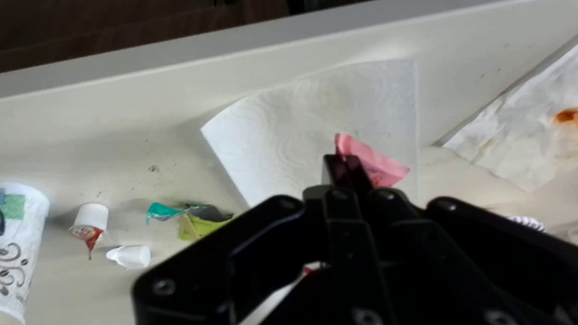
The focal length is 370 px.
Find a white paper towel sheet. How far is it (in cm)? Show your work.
Pixel: (268, 135)
Endpoints: (205, 138), (416, 130)
Span in pixels = √((416 - 205)² + (138 - 130)²) = 211 px
True span ≈ 18.4 cm
Depth = focal length · true span / span in pixels = 370 · 18.4 / 211 = 32.3 cm
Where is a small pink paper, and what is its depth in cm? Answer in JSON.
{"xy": [387, 172], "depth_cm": 16.8}
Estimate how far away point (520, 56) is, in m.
0.30
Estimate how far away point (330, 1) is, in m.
0.61
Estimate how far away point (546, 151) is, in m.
0.39
